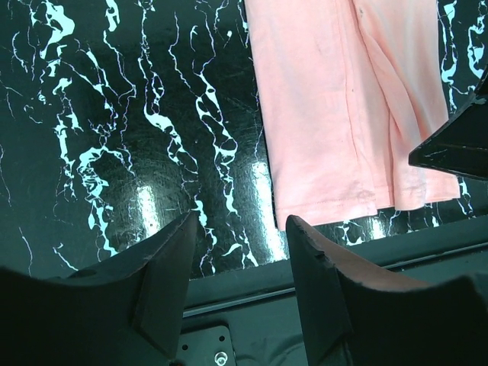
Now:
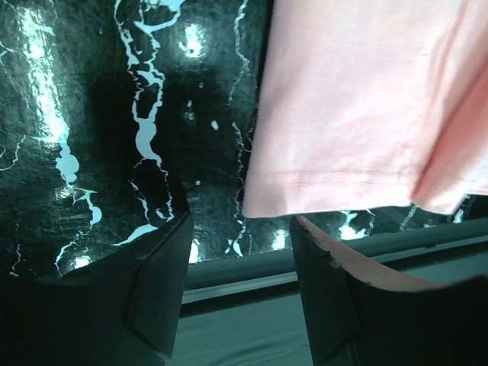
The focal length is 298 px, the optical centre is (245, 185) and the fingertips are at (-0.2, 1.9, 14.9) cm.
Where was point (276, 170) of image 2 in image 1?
[286, 206]
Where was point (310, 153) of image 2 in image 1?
[302, 195]
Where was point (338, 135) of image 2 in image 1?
[314, 184]
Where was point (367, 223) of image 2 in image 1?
[360, 233]
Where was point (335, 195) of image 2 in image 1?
[325, 214]
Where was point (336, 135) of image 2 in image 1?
[312, 185]
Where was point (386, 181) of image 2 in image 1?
[352, 202]
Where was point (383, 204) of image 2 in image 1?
[358, 216]
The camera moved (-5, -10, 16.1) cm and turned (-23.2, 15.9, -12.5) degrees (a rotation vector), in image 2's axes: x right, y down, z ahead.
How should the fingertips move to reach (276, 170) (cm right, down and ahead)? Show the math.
Match in image 1: (286, 206)
Lens distortion: small
Corrected for the turn = (286, 206) rotated by (23.2, -15.9, 12.5) degrees = (210, 81)
Disparity in y = 81 − 170 = -89 px
Pixels from centre = 81 − 185 = -104 px
Depth = (focal length × move down − pixels from centre × move ahead) / disparity = (298 × (-10) − (-104) × 16.1) / (-89) = (-2980 − (-1674.4)) / (-89) = -1305.6 / (-89) = 14.7 cm
Right of the camera = (x − centre x) × depth / focal length = (276 − 245) × 14.7 / 298 = 1.5 cm
Down from the camera = (y − centre y) × depth / focal length = (170 − 185) × 14.7 / 298 = -0.7 cm
From the fingertips = (right, down, depth) − fingertips = (1.5, -0.7, 14.7) − (-0.2, 1.9, 14.9) = (1.7, -2.6, -0.2) cm
Is that point where the fingertips would close? no
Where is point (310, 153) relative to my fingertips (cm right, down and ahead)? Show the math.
Match in image 1: (302, 195)
Lens distortion: small
Corrected for the turn = (302, 195) rotated by (23.2, -15.9, 12.5) degrees = (229, 74)
Disparity in x = 229 − 310 = -81 px
Pixels from centre = 229 − 245 = -16 px
Depth = (focal length × move right − pixels from centre × move ahead) / disparity = (298 × (-5) − (-16) × 16.1) / (-81) = (-1490 − (-257.6)) / (-81) = -1232.4 / (-81) = 15.2 cm
Right of the camera = (x − centre x) × depth / focal length = (310 − 245) × 15.2 / 298 = 3.3 cm
Down from the camera = (y − centre y) × depth / focal length = (153 − 185) × 15.2 / 298 = -1.6 cm
From the fingertips = (right, down, depth) − fingertips = (3.3, -1.6, 15.2) − (-0.2, 1.9, 14.9) = (3.5, -3.5, 0.3) cm
Is that point where the fingertips would close? no
